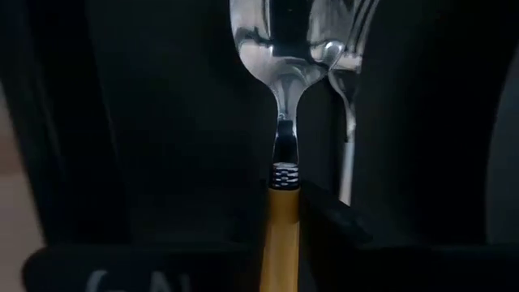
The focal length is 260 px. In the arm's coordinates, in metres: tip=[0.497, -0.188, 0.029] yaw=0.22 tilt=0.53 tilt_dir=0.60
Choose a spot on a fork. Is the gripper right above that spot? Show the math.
Fork: at (350, 122)
Spot straight below the gripper: (264, 183)
Error right in the image: about 0.049 m
Error up in the image: about 0.028 m
Image right, in the arm's axes = (cos(yaw), sin(yaw)) = (cos(0.22), sin(0.22)) = (0.976, 0.218)
Image up, in the arm's axes = (-sin(yaw), cos(yaw)) = (-0.218, 0.976)
Move = error right * image right + error up * image up = 0.049 * (0.976, 0.218) + 0.028 * (-0.218, 0.976) = (0.042, 0.038) m
New position = tip + move = (0.497, -0.188) + (0.042, 0.038) = (0.539, -0.150) m
Length of the move = sqrt(0.042^2 + 0.038^2) = 0.057 m
Lined up (within 0.02 m)? 0.057 >= 0.02, so no
